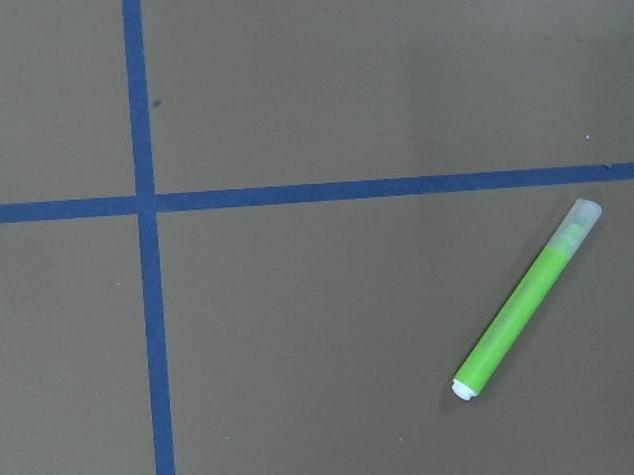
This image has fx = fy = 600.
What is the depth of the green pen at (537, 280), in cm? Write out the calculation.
Physical span: about 13.5 cm
Edge pixels: (458, 396), (592, 200)
Apparent span = sqrt((592 - 458)^2 + (396 - 200)^2) = 237 px
Depth = focal length * physical span / apparent span = 600 * 13.5 / 237 = 34.2 cm
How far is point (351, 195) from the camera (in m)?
0.338
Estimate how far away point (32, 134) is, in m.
0.321
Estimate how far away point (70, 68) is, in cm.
32.4
